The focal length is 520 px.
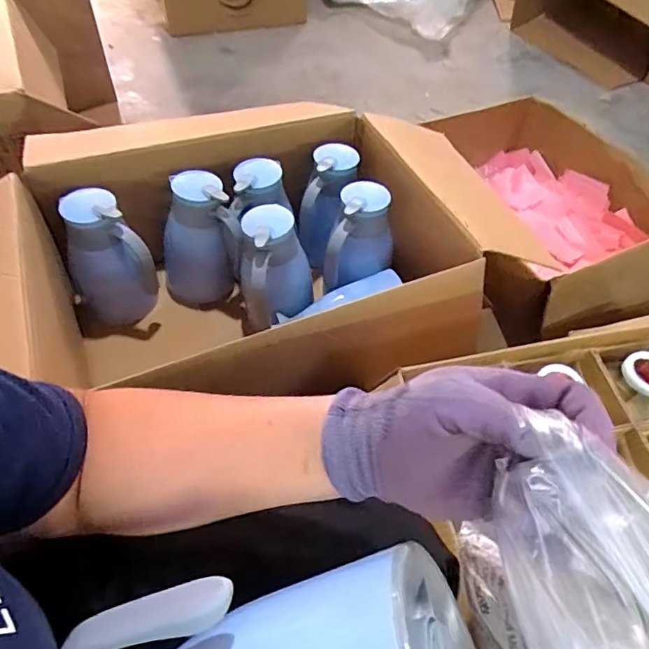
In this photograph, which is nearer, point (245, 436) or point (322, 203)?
point (245, 436)

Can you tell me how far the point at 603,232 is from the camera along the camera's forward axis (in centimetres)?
140.6

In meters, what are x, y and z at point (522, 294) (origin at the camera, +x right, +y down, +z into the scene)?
(0.402, -0.062, 1.057)

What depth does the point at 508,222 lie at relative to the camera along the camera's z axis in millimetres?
1342

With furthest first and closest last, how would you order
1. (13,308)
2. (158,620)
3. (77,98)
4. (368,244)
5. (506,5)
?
(506,5) → (77,98) → (368,244) → (13,308) → (158,620)

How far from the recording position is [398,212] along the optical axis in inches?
36.88

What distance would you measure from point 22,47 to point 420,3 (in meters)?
1.57

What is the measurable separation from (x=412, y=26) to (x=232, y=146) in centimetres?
167.0

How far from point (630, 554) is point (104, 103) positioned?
205.6 centimetres

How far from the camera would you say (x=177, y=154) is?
0.96m

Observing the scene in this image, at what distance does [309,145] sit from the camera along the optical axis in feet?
3.46

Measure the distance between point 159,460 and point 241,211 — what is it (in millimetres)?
679

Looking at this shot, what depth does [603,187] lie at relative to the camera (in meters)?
1.38

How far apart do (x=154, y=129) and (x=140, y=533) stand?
36.37 inches

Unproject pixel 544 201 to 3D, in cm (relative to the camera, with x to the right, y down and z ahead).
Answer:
(62.8, -35.0, 148.8)

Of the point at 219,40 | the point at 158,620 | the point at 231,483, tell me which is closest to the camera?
the point at 158,620

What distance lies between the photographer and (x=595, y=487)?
0.752 ft

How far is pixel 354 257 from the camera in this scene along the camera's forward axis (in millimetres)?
965

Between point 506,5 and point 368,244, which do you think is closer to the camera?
point 368,244

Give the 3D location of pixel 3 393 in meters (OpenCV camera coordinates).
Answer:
(-0.180, 0.039, 0.291)

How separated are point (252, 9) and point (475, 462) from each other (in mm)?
2424

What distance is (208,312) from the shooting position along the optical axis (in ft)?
3.50

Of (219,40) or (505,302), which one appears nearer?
(505,302)
